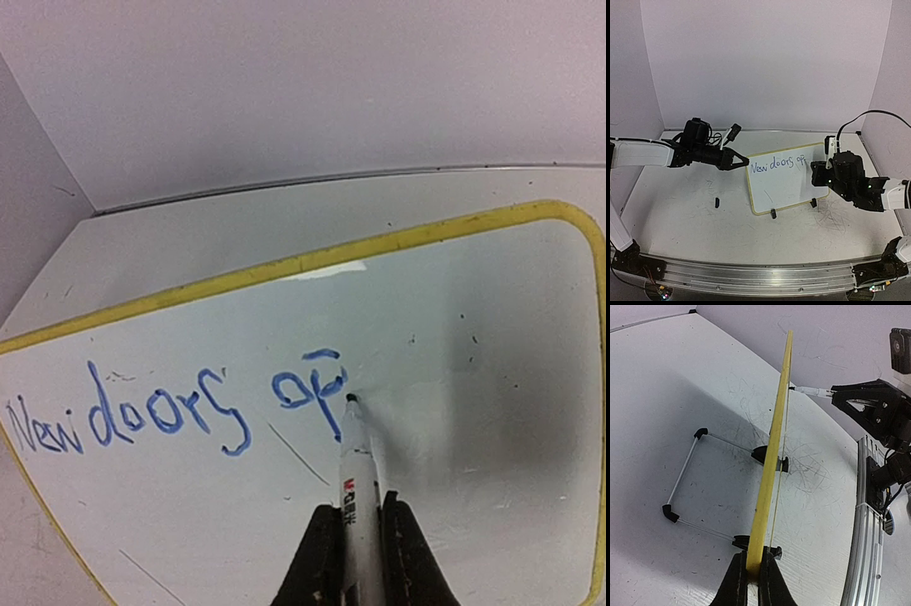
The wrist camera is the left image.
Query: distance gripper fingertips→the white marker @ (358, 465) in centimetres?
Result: 1.8 cm.
